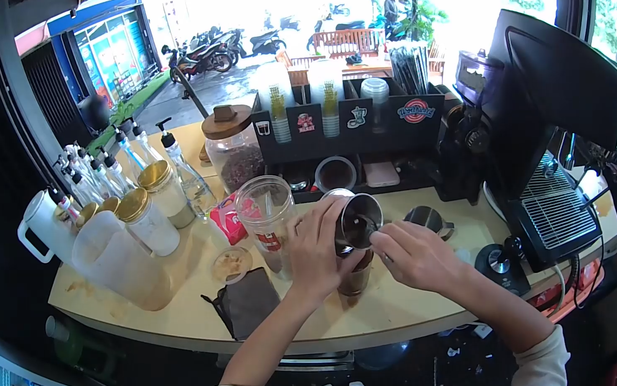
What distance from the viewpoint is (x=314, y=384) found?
1081 mm

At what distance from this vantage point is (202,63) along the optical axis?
5.451 metres

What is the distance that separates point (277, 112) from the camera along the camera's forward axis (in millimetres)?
511

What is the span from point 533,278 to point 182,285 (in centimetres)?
78.8

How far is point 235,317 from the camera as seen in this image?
43.9 centimetres

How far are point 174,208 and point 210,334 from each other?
316mm

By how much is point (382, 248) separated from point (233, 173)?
484 millimetres

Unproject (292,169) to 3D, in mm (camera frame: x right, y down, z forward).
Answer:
(-43, -60, 665)

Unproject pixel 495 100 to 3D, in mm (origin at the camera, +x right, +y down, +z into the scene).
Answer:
(385, -194, 403)

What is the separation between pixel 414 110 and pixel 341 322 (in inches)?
17.36

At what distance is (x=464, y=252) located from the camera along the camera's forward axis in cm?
46.4

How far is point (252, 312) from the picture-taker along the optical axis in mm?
446

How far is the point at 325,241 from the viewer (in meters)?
0.302

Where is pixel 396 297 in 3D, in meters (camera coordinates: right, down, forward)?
(0.169, 0.202, 0.446)

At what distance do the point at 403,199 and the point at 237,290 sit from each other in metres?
0.428

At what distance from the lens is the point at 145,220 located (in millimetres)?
473

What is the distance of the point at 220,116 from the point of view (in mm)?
543

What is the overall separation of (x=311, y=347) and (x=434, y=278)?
73.3 centimetres
